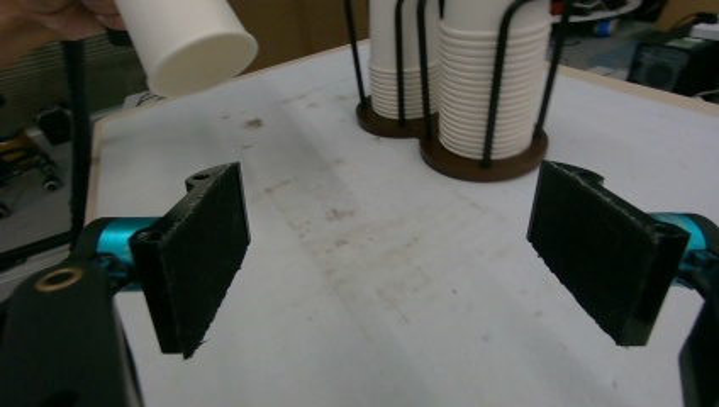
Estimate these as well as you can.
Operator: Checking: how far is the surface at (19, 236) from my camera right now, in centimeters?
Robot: Close to 153.3 centimeters.
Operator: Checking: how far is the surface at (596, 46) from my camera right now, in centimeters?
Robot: Close to 217.7 centimeters.
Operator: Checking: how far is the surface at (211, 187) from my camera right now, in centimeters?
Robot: Close to 8.9 centimeters.
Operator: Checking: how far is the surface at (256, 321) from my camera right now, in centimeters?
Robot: Close to 21.3 centimeters.
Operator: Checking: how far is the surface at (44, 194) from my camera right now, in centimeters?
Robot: Close to 178.5 centimeters.
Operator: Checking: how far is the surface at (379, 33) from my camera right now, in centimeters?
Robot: Close to 32.9 centimeters.
